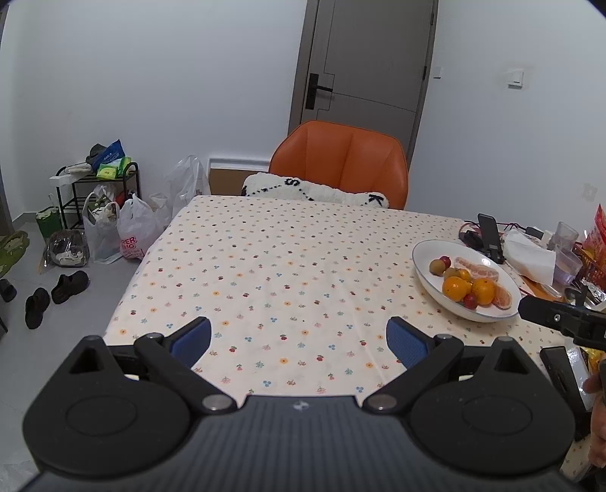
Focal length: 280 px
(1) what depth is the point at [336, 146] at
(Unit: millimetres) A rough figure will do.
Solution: 942 mm
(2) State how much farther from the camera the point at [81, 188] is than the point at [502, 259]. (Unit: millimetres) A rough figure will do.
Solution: 1026 mm
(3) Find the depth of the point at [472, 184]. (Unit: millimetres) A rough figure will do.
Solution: 1238 mm
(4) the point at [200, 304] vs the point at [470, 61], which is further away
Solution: The point at [470, 61]
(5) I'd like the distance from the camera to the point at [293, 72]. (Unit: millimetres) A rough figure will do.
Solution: 1478 mm
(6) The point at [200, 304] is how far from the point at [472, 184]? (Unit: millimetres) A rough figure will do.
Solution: 1430 mm
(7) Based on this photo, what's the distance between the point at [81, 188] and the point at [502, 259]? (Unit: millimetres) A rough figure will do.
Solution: 2337 mm
